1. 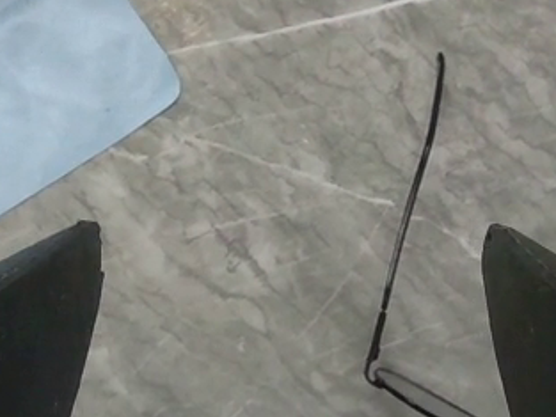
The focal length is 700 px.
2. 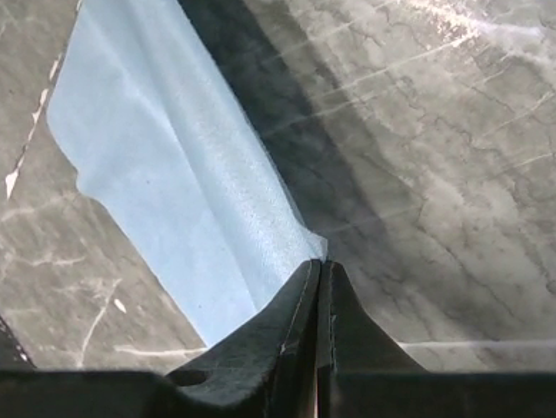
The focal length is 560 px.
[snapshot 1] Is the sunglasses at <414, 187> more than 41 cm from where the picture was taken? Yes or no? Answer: no
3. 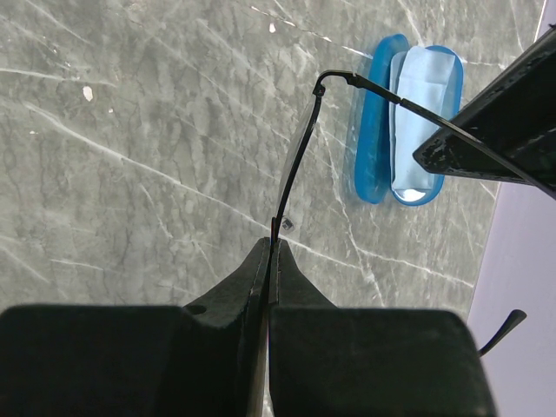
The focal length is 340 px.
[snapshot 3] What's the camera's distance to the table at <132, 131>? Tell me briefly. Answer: About 22.3 cm from the camera.
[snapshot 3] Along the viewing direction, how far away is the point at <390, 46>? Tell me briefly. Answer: 31.9 cm, roughly.
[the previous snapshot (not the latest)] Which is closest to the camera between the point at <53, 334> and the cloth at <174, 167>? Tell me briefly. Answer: Should be the cloth at <174, 167>.
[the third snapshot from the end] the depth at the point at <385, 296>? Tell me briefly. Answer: Maybe 28.1 cm.
